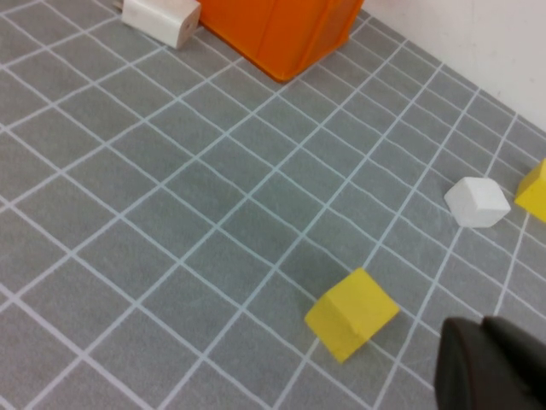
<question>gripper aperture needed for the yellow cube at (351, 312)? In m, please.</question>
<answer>0.034</answer>
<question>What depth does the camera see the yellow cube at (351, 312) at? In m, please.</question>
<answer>0.292</answer>
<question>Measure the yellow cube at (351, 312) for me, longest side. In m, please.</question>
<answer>0.048</answer>
